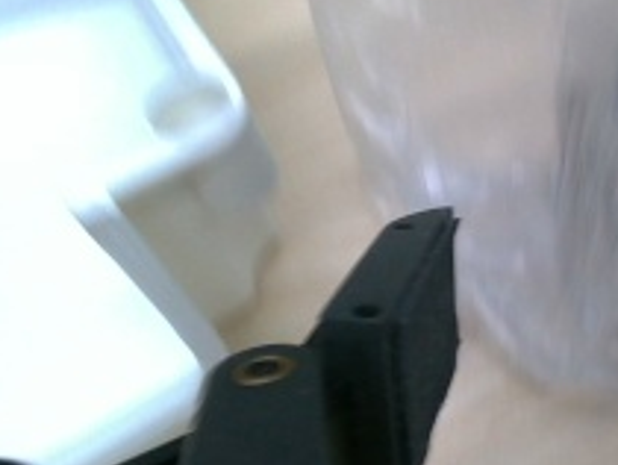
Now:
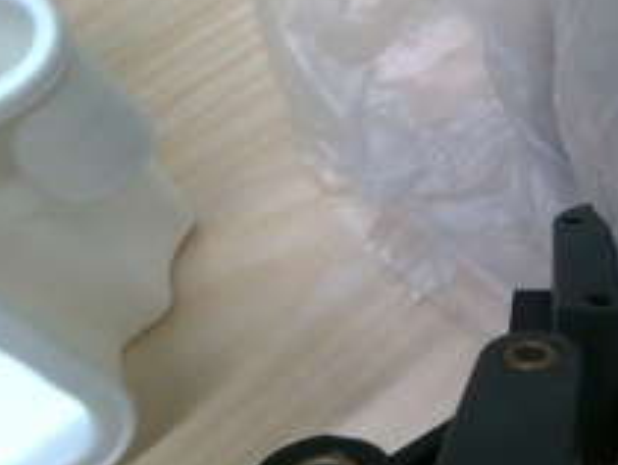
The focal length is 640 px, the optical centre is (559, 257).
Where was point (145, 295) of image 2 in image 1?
[239, 287]
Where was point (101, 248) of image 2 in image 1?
[221, 248]
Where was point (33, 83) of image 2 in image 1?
[226, 138]
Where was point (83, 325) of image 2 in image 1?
[197, 304]
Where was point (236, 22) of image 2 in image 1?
[322, 78]
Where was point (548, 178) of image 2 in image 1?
[558, 224]
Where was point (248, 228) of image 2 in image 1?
[318, 243]
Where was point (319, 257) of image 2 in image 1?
hidden
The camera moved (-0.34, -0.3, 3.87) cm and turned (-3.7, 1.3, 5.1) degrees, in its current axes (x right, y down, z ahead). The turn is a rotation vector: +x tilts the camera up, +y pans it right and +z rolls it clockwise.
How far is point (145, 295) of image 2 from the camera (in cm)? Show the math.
Match in image 1: (239, 287)
Lens distortion: small
Corrected for the turn = (239, 287) rotated by (3.7, -1.3, -5.1) degrees = (224, 275)
Parallax in x = 224 - 145 = 79 px
Pixels from centre = 224 - 559 = -335 px
Depth = (focal length * move right - pixels from centre * move ahead) / parallax = (640 * (-0.34) - (-335) * 3.87) / 79 = (-217.6 - (-1296.45)) / 79 = 1078.85 / 79 = 13.7 cm
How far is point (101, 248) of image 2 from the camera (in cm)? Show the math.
Match in image 1: (221, 248)
Lens distortion: small
Corrected for the turn = (221, 248) rotated by (3.7, -1.3, -5.1) degrees = (200, 237)
Parallax in x = 200 - 101 = 99 px
Pixels from centre = 200 - 559 = -359 px
Depth = (focal length * move right - pixels from centre * move ahead) / parallax = (640 * (-0.34) - (-359) * 3.87) / 99 = (-217.6 - (-1389.33)) / 99 = 1171.73 / 99 = 11.8 cm
